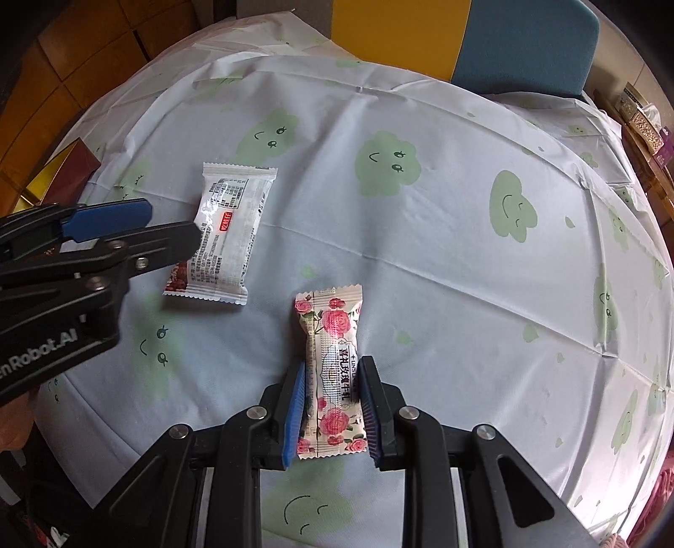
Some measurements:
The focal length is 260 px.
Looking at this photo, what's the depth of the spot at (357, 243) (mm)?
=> 140
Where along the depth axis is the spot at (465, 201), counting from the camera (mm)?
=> 147
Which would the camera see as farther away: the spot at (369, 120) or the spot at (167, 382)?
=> spot at (369, 120)
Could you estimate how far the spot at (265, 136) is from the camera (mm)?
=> 168
